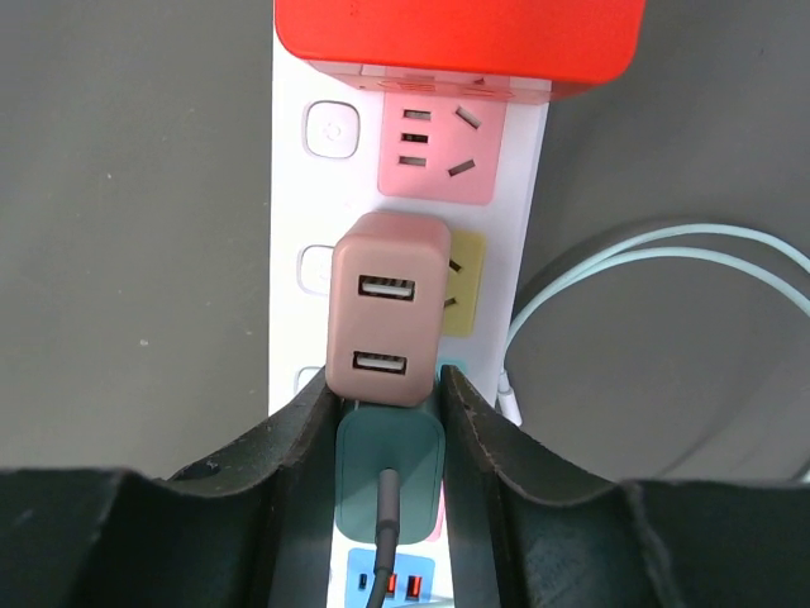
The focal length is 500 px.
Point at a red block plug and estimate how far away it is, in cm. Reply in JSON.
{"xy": [456, 38], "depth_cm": 8.2}
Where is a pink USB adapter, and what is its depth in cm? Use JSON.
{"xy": [386, 310], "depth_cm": 11.3}
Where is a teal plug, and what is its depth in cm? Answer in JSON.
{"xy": [390, 475], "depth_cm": 12.1}
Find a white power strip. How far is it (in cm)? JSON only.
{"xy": [289, 190], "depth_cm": 15.3}
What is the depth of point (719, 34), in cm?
15.4
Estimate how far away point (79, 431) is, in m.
0.223
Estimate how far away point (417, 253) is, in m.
0.110
